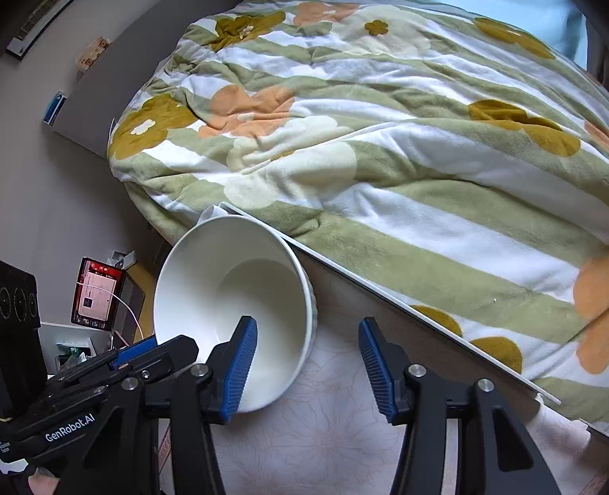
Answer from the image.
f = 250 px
[request] Compare the quilt at (385, 149) with point (119, 123): which one is closer to the camera?
[reply] the quilt at (385, 149)
[request] What is the distance between the camera and point (461, 167) in centimetres?
[reply] 28.5 centimeters
[request] Measure the straight-line distance from the quilt at (385, 149) to the table at (326, 439). [centimetres]
[reply] 35.7 centimeters
